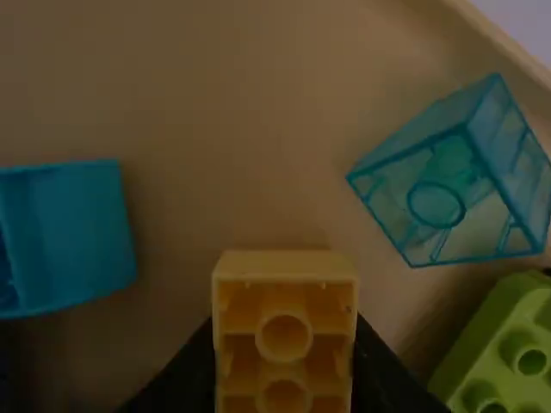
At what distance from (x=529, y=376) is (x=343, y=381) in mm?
48

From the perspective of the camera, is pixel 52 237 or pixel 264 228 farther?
pixel 264 228

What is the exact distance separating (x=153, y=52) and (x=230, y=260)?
0.186 feet

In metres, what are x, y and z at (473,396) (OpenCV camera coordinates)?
(0.049, 0.048, 0.086)

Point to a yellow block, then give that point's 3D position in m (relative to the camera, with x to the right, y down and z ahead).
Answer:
[284, 330], at (0.000, 0.027, 0.076)

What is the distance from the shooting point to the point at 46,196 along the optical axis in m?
0.071

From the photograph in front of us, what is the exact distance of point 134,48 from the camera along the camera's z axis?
85 mm

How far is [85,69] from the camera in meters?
0.086

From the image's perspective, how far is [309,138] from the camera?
9.1cm

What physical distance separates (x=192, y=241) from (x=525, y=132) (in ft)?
0.289

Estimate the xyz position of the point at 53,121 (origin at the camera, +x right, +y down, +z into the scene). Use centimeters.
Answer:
(-6.0, -2.3, 8.8)

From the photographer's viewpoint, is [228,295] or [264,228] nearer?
[228,295]

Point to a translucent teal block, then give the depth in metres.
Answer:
(456,184), 0.078 metres

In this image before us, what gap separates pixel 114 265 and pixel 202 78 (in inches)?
2.06

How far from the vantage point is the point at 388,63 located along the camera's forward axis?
0.287 feet

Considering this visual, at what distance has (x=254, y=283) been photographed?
75mm

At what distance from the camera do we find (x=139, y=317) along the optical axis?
0.098 metres

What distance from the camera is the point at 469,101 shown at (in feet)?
0.244
